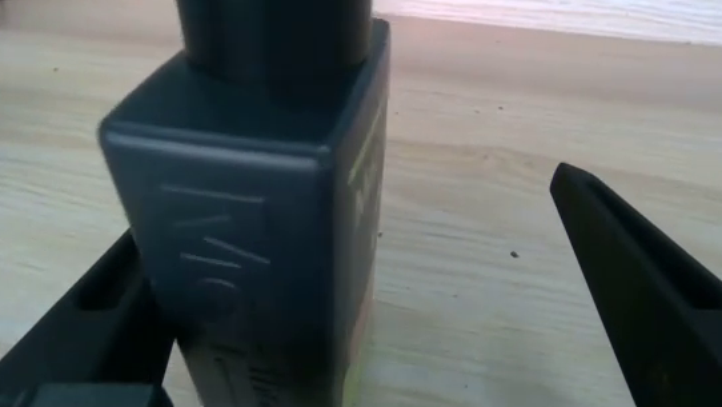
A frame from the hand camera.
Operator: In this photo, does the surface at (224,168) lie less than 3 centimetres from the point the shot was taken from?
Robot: no
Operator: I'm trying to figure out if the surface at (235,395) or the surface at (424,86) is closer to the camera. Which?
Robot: The surface at (235,395).
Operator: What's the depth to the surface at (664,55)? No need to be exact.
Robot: 34 centimetres, roughly.
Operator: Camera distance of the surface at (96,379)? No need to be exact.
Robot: About 6 centimetres from the camera.
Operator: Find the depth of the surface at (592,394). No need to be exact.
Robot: 14 centimetres or so.
